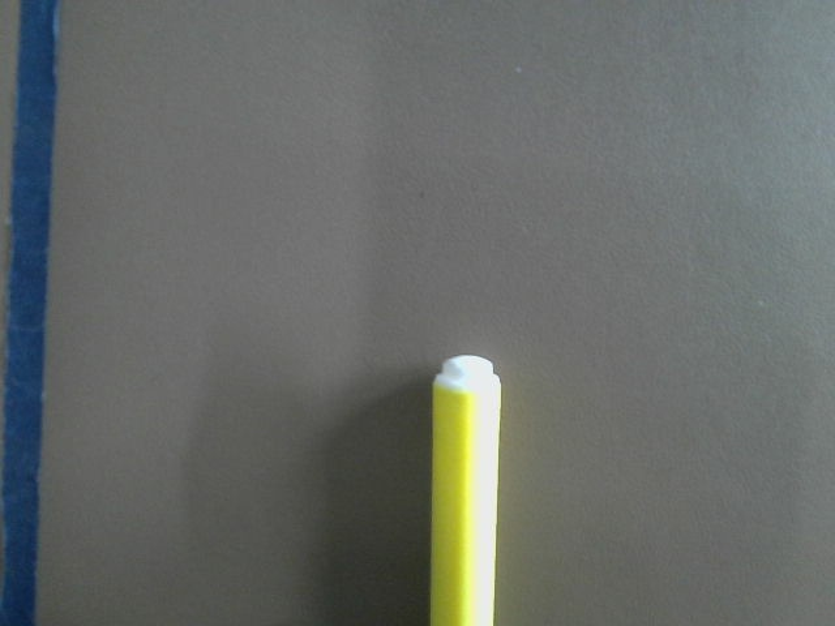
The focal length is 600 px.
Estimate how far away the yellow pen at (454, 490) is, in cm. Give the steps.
Real span: about 1.5 cm
Edge pixels: (432, 490), (495, 491)
Span in pixels = sqrt((495 - 432)^2 + (491 - 490)^2) = 63 px
Depth = focal length * real span / span in pixels = 600 * 1.5 / 63 = 14.3 cm
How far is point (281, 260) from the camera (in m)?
0.15
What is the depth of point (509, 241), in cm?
15.0
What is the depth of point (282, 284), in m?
0.15
